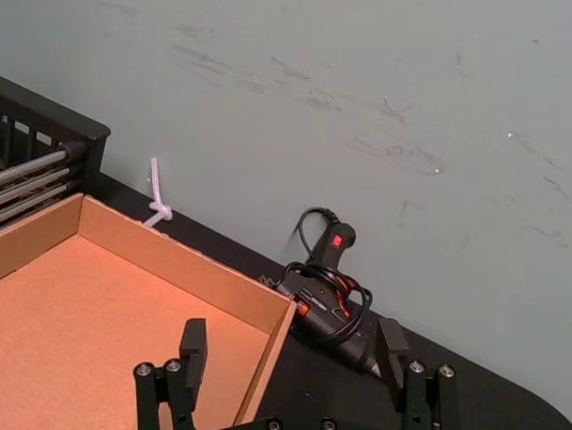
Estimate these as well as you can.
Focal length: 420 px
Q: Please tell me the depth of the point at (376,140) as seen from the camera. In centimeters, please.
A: Somewhere near 38.0 centimeters.
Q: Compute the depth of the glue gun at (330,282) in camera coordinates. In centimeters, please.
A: Roughly 35.5 centimeters.
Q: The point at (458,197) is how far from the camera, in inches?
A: Approximately 15.0 inches.
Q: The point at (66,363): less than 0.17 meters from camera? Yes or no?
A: no
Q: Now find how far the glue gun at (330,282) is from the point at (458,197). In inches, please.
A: About 5.5 inches, straight-line.
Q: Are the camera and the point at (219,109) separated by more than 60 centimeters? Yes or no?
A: no
